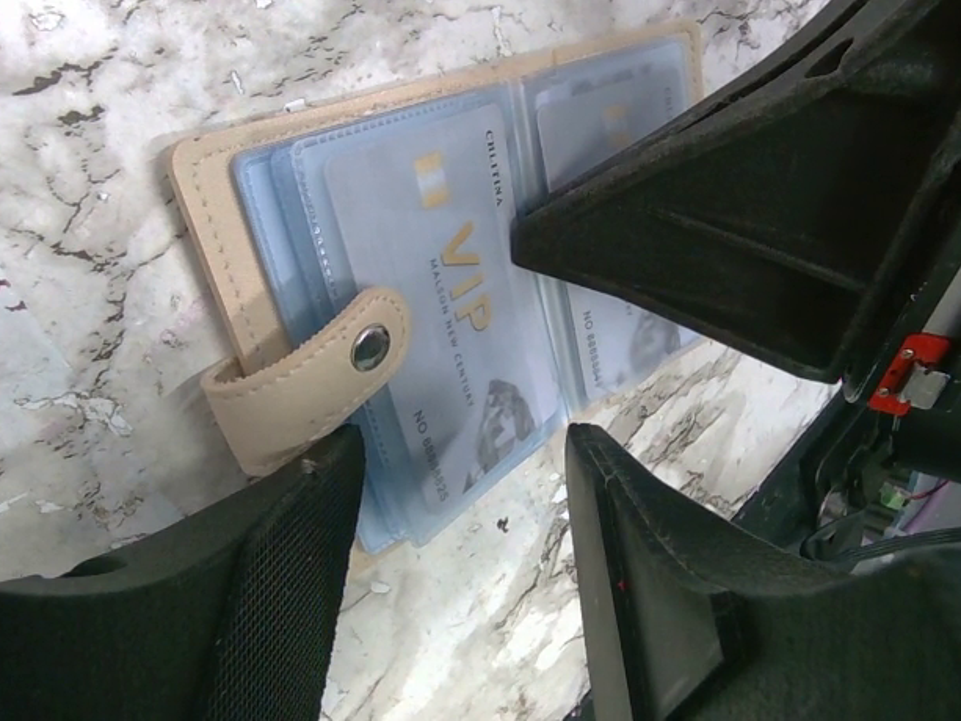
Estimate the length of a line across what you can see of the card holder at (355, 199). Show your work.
Real span: about 10.1 cm
Edges: (418, 82), (513, 464)
Span in the image = sqrt((513 - 418)^2 + (464 - 82)^2) = 394 px
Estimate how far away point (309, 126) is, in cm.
13.7
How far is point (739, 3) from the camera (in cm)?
22.6
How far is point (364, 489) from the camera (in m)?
0.16
